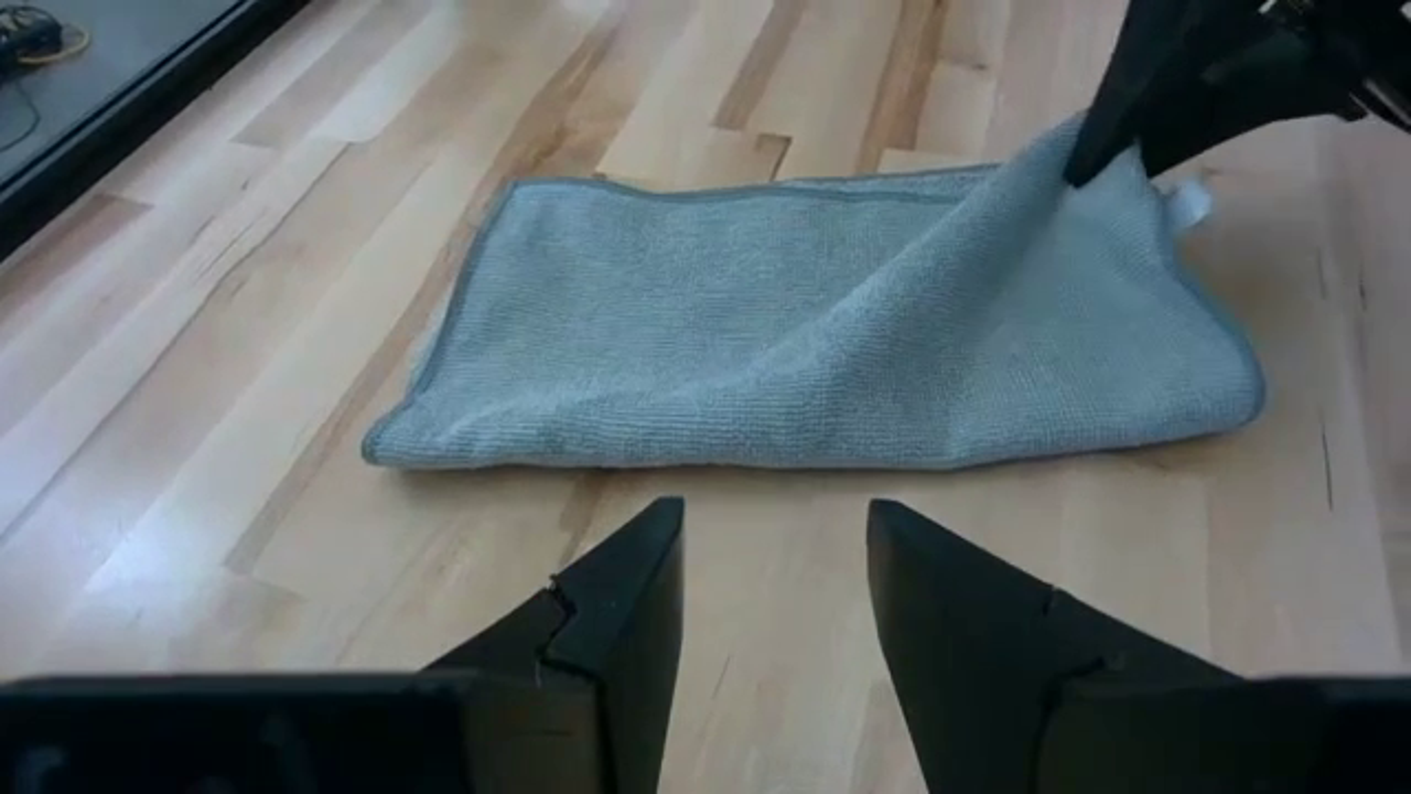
Question: With x growing to the right, is centre_x minus the grey-blue microfiber towel near (942, 318)'s x less than zero?
Answer: Yes.

Question: Suppose the photo fades out column by column, beginning on the right. Is the small white tag near (1187, 199) gone before the middle of the picture?
Answer: Yes.

